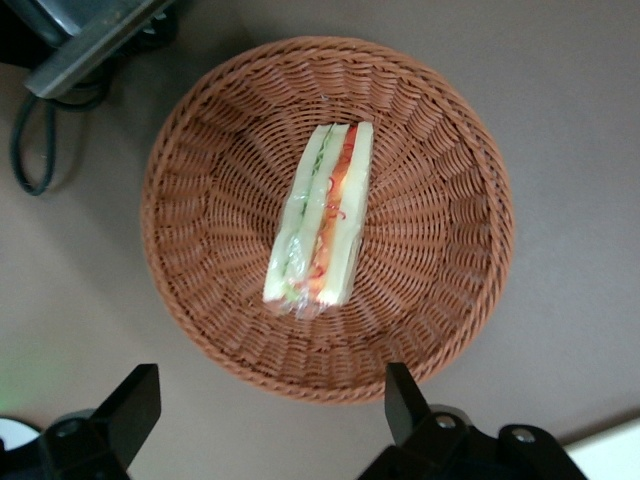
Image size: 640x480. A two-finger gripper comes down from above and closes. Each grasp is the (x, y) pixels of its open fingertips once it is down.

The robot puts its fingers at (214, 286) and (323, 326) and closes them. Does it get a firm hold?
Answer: No

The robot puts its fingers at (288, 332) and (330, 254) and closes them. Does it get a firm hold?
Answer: No

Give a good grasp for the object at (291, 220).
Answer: [[252, 249], [378, 254]]

